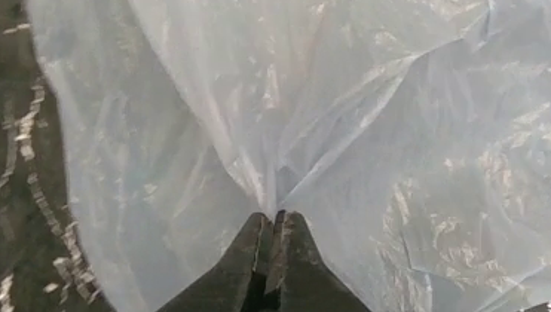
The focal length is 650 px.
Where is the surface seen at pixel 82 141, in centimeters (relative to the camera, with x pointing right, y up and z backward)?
(-7.2, 0.5, -24.5)

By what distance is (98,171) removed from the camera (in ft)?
0.808

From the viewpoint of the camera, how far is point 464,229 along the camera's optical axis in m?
0.233

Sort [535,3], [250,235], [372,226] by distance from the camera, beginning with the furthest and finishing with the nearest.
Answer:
[372,226], [535,3], [250,235]

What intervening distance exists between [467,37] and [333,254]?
0.089 m

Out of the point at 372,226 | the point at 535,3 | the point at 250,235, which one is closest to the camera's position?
the point at 250,235

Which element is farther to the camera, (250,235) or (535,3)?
(535,3)

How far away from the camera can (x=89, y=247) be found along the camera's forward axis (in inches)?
9.93

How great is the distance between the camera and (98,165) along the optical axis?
0.807 feet

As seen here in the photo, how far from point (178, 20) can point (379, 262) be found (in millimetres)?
113

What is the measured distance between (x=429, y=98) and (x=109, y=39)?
11.7cm

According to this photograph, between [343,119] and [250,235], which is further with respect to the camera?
[343,119]

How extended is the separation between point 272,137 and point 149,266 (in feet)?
0.233

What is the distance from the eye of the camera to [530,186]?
22.8 centimetres

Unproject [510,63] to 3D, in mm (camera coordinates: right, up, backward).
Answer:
(82, 32, -220)

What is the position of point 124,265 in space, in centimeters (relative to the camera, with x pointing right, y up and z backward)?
(-5.8, -4.2, -25.0)

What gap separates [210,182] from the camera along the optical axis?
239 millimetres

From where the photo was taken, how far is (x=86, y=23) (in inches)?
9.33

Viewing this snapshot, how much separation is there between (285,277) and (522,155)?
0.153m

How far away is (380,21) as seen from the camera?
21.8 centimetres

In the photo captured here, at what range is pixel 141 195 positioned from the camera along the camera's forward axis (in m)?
0.244
